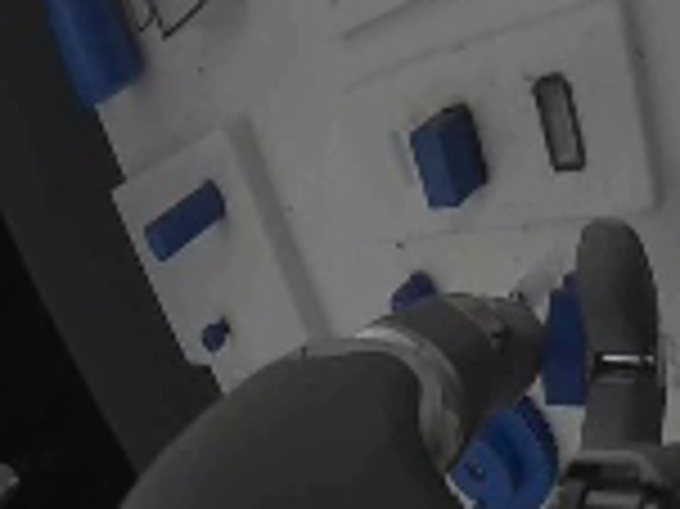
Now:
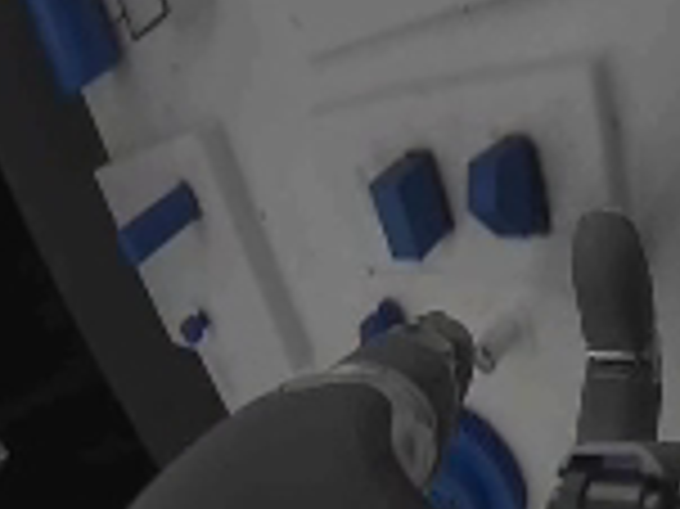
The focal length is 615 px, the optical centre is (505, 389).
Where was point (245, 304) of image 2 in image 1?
[269, 303]
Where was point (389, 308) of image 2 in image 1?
[419, 280]
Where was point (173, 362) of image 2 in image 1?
[185, 383]
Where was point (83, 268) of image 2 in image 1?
[92, 304]
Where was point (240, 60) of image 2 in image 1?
[271, 51]
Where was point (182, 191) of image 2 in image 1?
[206, 190]
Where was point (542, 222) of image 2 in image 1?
[577, 157]
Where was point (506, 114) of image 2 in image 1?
[540, 58]
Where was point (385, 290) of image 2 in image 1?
[415, 261]
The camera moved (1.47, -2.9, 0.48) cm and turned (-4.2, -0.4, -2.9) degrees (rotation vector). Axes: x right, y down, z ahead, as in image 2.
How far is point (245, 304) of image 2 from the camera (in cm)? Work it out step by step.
Same point in image 1: (269, 303)
Lens distortion: too large to triangulate
Depth ≈ 28.4 cm
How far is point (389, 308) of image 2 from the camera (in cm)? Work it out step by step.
Same point in image 1: (419, 280)
Lens distortion: too large to triangulate
Depth ≈ 23.8 cm
